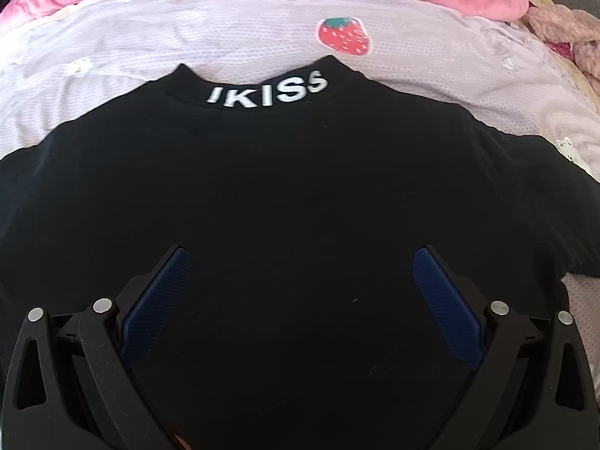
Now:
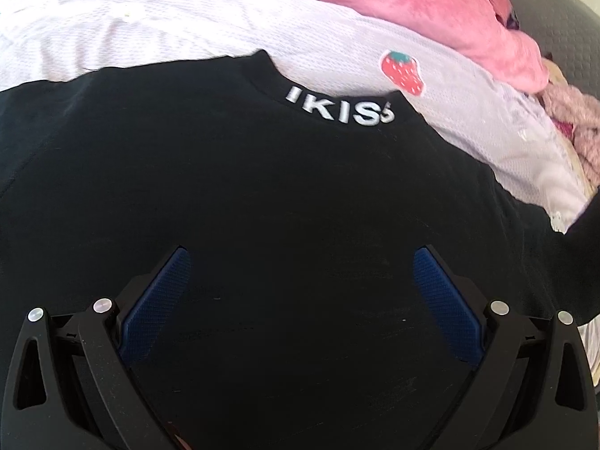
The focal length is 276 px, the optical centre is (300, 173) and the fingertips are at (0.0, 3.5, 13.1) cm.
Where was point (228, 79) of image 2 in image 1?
[155, 101]
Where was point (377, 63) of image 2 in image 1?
[313, 36]
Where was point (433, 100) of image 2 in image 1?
[385, 54]
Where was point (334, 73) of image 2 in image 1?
[266, 60]
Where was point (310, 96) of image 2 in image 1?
[232, 91]
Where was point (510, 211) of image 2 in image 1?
[495, 149]
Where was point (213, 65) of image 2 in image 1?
[139, 93]
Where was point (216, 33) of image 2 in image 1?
[149, 61]
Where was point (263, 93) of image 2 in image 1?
[188, 103]
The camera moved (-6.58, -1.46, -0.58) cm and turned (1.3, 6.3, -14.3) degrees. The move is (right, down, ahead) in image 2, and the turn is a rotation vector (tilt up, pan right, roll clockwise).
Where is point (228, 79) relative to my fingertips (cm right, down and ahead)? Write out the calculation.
In image 1: (155, 101)
Lens distortion: too large to triangulate
Depth ≈ 17.9 cm
Right of the camera ≈ -5.0 cm
Down from the camera ≈ -6.5 cm
Offset = (right, down, depth) − fingertips = (-5.0, -6.5, 17.9) − (0.0, 3.5, 13.1) = (-5.0, -10.0, 4.8) cm
Would closing now pinch that exact spot? no
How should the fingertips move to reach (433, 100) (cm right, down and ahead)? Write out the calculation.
In image 1: (385, 54)
Lens distortion: too large to triangulate
Depth ≈ 28.2 cm
Right of the camera ≈ 15.3 cm
Down from the camera ≈ -8.4 cm
Offset = (right, down, depth) − fingertips = (15.3, -8.4, 28.2) − (0.0, 3.5, 13.1) = (15.3, -11.9, 15.1) cm
Would closing now pinch that exact spot? no
